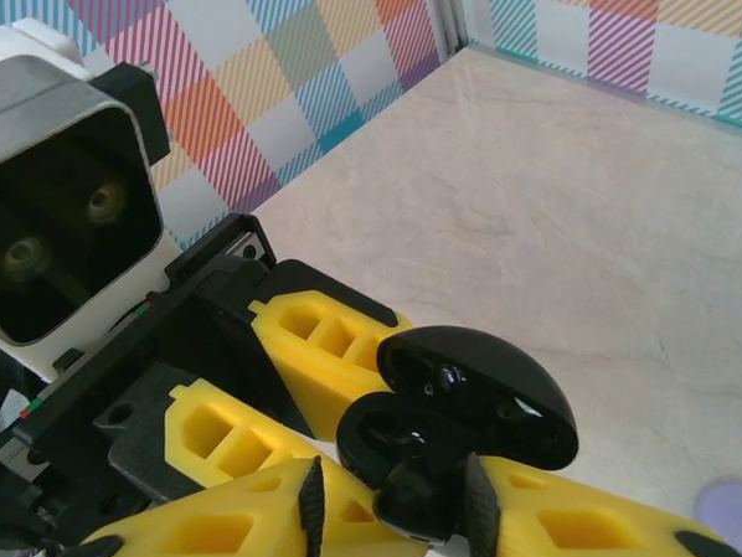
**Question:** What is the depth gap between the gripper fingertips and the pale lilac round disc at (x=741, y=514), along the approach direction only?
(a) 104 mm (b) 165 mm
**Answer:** b

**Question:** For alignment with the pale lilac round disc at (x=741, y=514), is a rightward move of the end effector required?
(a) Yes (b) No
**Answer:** a

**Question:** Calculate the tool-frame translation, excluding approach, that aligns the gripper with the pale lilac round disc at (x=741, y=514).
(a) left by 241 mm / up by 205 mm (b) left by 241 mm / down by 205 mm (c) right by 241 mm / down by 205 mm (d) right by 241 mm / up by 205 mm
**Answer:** c

